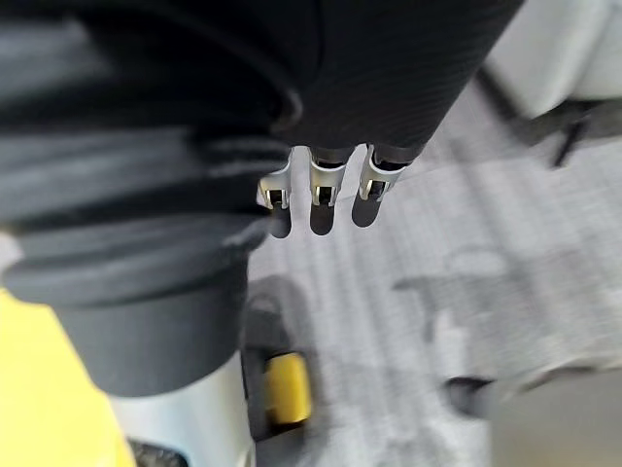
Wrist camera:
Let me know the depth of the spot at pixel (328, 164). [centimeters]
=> That's 13.1 cm.
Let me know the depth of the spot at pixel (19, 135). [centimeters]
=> That's 3.9 cm.
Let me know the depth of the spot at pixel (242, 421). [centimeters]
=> That's 7.9 cm.
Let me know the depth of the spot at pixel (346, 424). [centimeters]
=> That's 53.0 cm.
